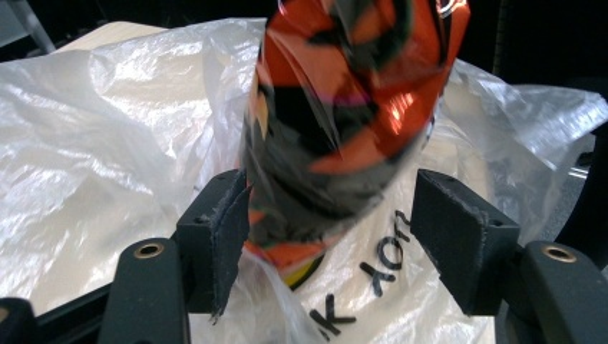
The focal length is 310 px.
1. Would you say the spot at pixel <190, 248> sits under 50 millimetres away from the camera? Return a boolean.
False
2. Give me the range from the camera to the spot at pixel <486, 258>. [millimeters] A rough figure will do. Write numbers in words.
Seventy-one millimetres.
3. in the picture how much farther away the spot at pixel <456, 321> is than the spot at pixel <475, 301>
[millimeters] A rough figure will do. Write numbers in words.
One hundred thirty-six millimetres.
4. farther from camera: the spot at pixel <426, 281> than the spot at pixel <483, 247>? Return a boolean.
True
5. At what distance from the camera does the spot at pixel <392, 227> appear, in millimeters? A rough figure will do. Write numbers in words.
Two hundred fifty-eight millimetres.
